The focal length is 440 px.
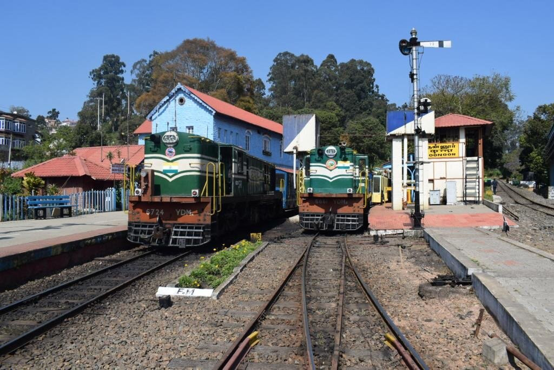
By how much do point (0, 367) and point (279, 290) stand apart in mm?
4095

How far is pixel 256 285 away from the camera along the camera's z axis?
8.08 m

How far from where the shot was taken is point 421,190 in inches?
706

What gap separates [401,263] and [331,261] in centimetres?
165

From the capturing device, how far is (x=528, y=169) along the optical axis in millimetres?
51344

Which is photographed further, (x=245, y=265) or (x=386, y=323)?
(x=245, y=265)

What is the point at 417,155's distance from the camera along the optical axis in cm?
1462

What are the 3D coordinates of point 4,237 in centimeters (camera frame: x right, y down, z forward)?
(-752, 143, 1202)

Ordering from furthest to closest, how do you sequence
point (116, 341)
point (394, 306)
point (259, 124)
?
point (259, 124) > point (394, 306) > point (116, 341)

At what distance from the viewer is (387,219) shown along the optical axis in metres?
17.8

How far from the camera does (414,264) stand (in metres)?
10.2

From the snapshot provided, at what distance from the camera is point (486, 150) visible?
146 feet

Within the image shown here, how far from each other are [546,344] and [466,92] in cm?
5322

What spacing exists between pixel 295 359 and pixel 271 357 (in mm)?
271

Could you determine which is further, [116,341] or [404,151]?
[404,151]

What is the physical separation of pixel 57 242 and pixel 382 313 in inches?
303

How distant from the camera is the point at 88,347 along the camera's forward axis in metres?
5.25

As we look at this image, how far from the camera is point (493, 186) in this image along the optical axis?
4097cm

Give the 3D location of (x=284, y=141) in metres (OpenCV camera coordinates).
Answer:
(0.41, -2.43, 24.16)

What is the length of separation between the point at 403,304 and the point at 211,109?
2458 centimetres

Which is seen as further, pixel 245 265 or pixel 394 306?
pixel 245 265

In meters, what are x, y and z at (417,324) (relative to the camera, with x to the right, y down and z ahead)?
(1.93, 1.91, 5.98)

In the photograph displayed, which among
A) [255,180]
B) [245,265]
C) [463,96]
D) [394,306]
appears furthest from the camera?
[463,96]
